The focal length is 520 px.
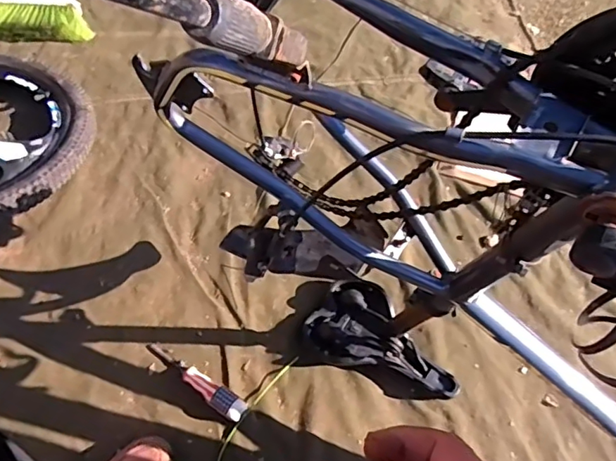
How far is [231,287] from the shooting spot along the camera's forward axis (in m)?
0.883

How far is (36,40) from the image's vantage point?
1114 mm

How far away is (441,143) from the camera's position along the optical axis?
0.347 m

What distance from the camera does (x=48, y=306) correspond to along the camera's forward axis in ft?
2.838

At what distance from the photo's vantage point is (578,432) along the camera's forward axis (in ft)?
2.540

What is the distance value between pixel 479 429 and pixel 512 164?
0.558m

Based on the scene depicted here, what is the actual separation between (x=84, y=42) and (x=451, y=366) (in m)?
0.999

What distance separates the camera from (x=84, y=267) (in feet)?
2.969

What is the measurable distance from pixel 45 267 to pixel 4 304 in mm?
87

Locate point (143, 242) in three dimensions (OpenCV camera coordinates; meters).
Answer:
(-0.294, 0.022, 0.931)

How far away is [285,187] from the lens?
522 mm

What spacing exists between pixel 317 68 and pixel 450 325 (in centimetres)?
62.2

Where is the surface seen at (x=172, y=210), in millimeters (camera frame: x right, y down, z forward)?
(-248, -37, 957)

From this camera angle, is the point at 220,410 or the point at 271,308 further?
the point at 271,308

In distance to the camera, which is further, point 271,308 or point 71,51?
point 71,51

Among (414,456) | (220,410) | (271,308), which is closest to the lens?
(414,456)

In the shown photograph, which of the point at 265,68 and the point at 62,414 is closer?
the point at 265,68

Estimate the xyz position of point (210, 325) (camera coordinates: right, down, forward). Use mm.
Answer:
(-160, 156, 854)

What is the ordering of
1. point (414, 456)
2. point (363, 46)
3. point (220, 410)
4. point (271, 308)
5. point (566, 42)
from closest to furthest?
point (414, 456)
point (566, 42)
point (220, 410)
point (271, 308)
point (363, 46)

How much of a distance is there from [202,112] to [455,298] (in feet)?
2.334

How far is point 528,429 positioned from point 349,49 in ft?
2.711

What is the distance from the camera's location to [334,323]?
83.4 cm

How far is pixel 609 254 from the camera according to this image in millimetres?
309
